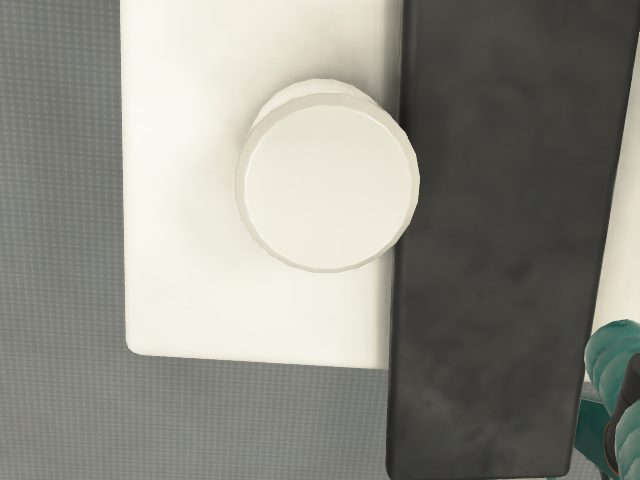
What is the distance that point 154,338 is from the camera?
39.3 cm

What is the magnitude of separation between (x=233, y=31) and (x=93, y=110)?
2.691ft

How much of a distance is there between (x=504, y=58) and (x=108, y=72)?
2.893ft

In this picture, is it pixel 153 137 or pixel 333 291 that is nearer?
pixel 153 137

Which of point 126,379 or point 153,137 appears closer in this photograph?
point 153,137

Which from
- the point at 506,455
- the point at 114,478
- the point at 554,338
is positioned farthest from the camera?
the point at 114,478

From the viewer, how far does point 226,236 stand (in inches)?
14.62

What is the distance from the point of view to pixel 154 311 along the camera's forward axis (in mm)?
386

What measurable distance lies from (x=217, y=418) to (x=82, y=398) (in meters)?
0.286

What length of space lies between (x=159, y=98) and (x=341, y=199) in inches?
5.49

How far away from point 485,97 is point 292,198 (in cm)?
13.2

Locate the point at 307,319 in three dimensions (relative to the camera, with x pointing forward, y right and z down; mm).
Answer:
(393, -8, 52)

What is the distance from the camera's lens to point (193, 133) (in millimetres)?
350

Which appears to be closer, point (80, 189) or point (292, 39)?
point (292, 39)

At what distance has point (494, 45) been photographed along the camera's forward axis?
1.045 feet

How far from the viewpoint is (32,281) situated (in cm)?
116.5

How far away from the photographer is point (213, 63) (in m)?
0.337

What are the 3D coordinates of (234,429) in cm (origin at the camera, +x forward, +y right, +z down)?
(129.7, -18.6, 41.2)

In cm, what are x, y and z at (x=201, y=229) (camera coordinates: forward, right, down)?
(36.9, -7.3, -0.7)

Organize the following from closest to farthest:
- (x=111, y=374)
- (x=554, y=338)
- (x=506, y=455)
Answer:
(x=554, y=338), (x=506, y=455), (x=111, y=374)

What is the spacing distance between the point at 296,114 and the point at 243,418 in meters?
1.132

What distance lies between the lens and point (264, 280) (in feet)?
1.254

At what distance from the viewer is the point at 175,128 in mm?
348
